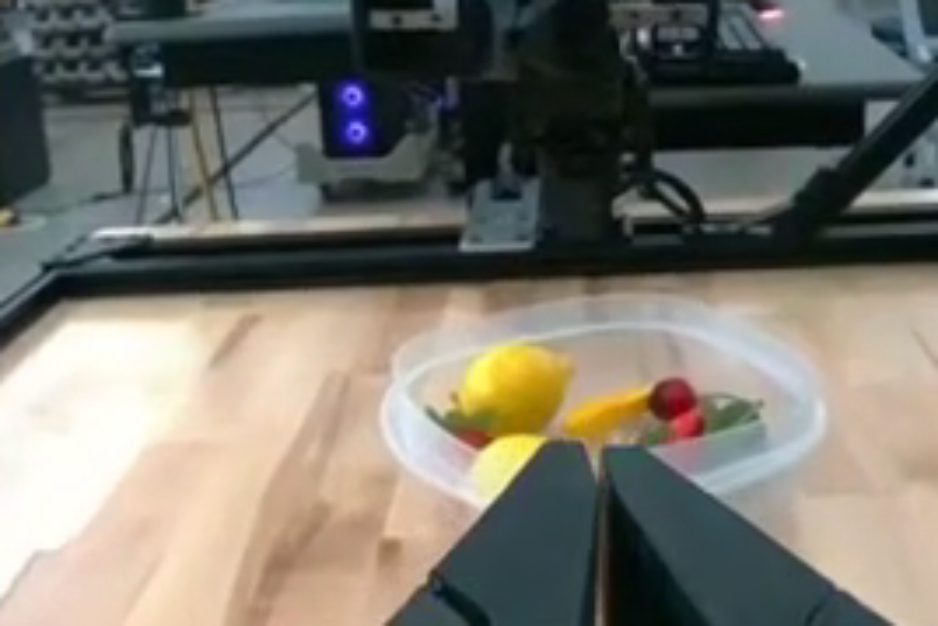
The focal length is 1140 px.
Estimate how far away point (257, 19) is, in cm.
110.7
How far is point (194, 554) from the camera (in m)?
0.437
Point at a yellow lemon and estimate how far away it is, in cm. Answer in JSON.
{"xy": [516, 375], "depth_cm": 46.1}
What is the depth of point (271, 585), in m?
0.416
